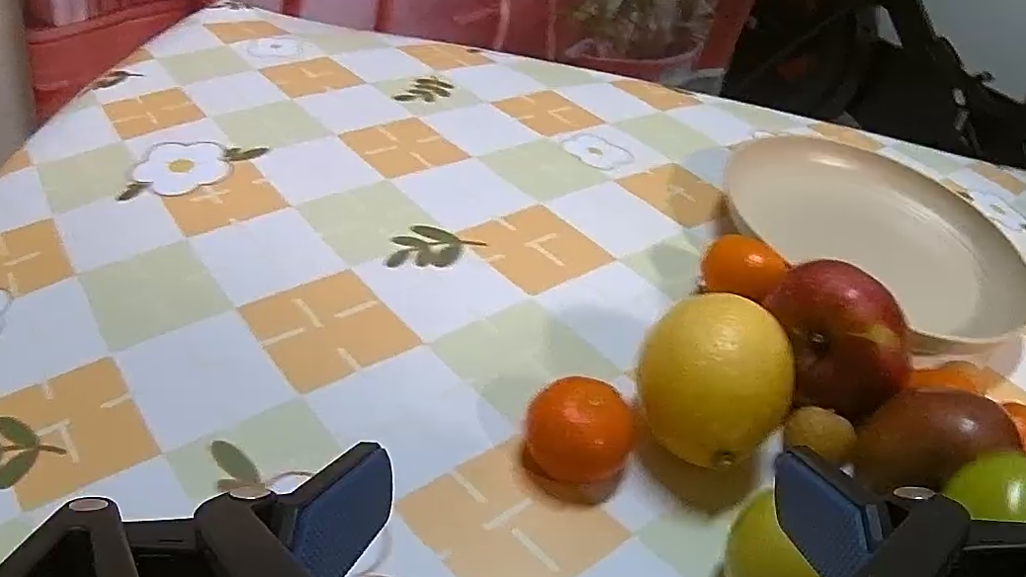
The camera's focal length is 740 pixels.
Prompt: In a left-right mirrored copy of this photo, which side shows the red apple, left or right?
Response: left

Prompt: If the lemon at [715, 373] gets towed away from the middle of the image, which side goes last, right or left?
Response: left

